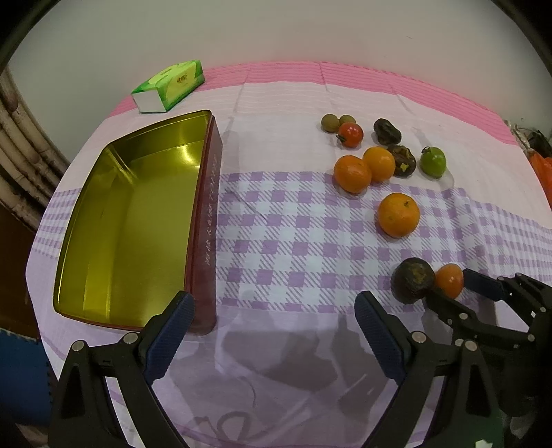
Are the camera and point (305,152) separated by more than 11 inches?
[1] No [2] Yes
1

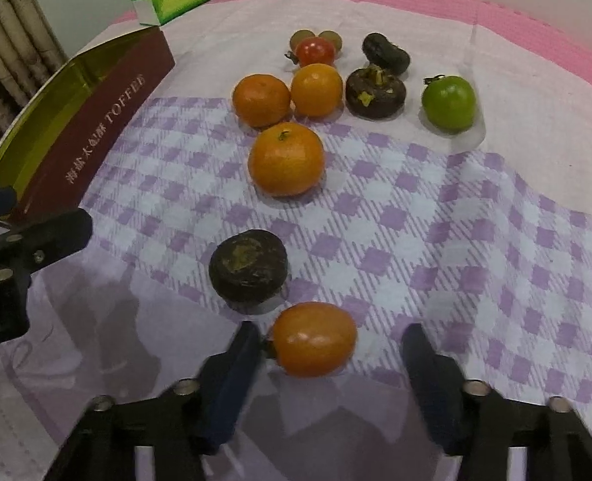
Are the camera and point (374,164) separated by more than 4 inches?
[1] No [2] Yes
2

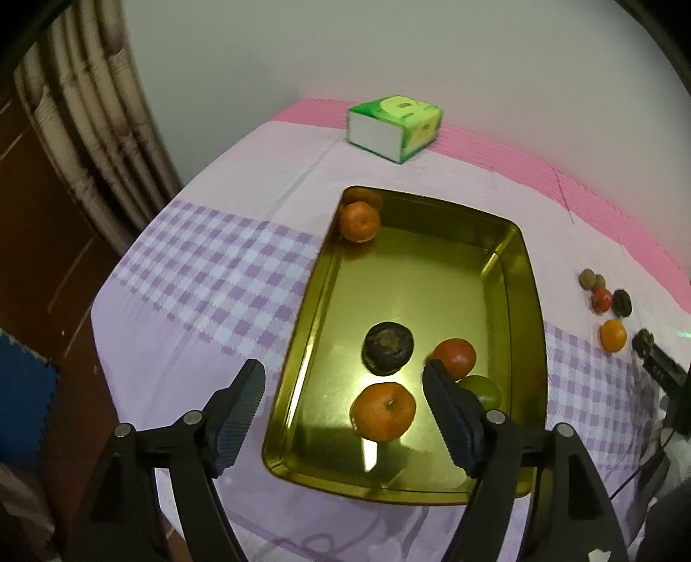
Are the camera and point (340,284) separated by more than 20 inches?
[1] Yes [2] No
2

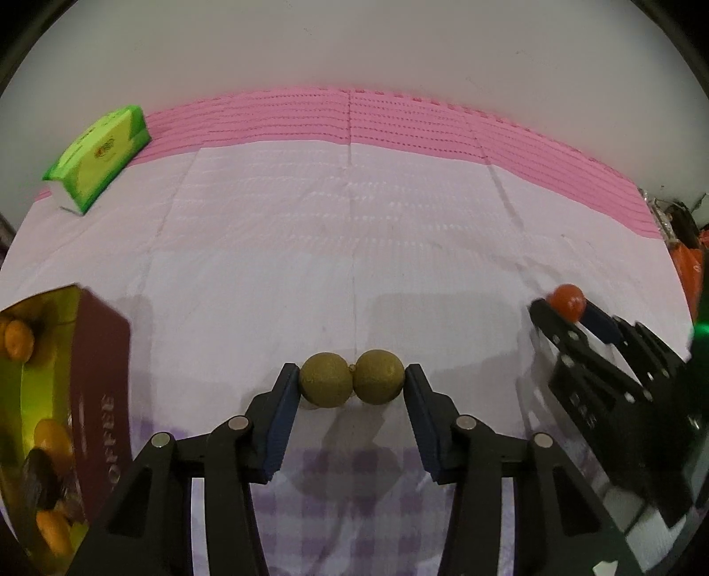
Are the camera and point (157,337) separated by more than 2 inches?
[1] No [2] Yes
2

